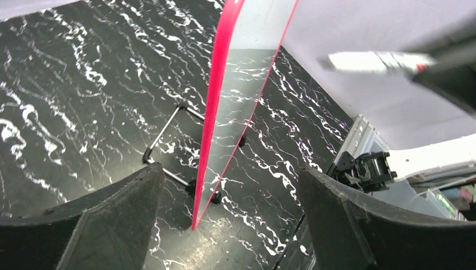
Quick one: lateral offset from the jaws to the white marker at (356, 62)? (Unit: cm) right 7.0 cm
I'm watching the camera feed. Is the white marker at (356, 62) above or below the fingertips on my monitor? above
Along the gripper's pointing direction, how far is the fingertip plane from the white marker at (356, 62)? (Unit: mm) approx. 35 mm
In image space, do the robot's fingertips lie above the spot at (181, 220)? yes
